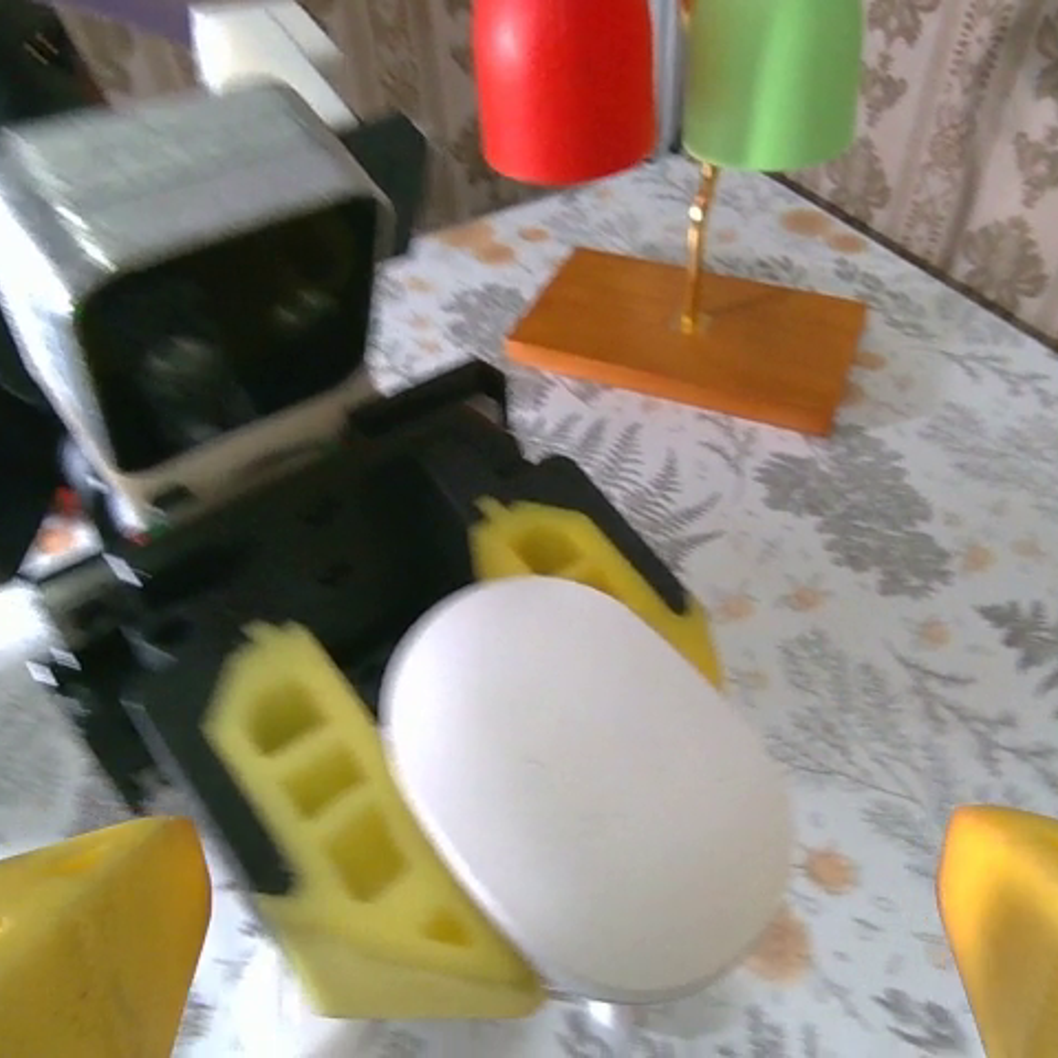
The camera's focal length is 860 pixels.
Does the width of the case exceed 9 centimetres? Return a boolean.
False
Guess the length of the case. In cm, please.
Approximately 5.8 centimetres.
